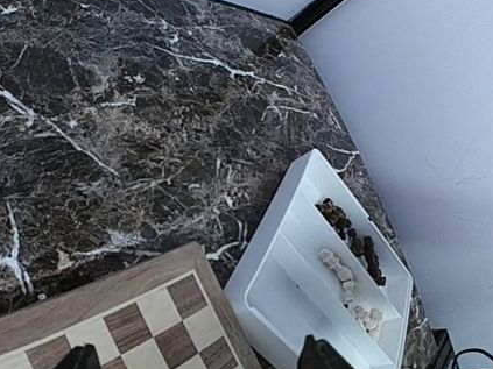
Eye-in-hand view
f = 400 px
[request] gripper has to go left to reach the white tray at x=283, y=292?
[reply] No.
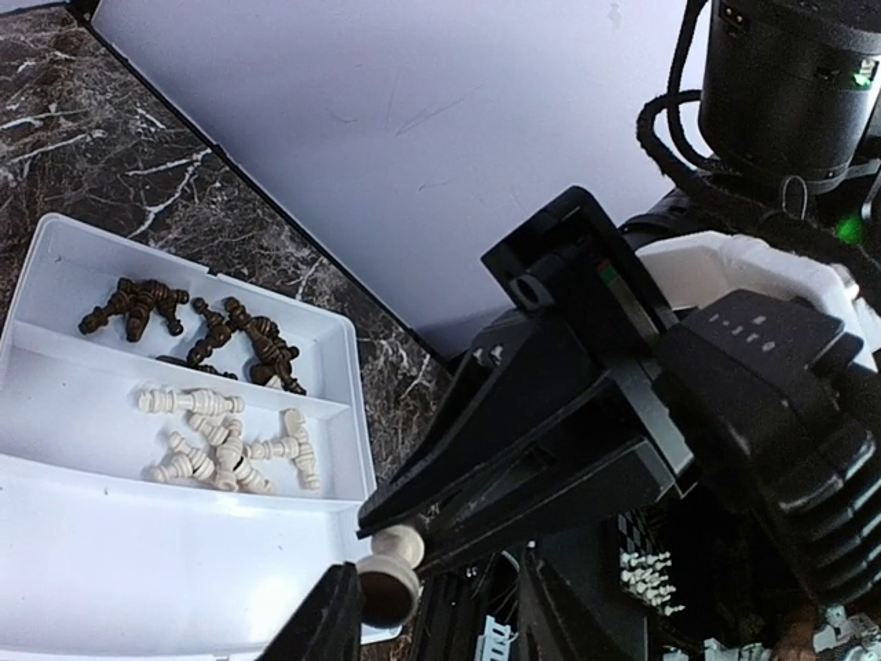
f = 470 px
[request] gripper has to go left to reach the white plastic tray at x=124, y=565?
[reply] Yes.
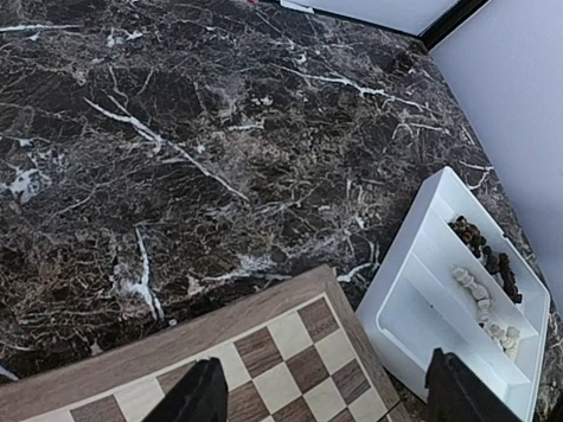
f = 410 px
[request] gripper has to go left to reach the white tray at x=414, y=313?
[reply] No.
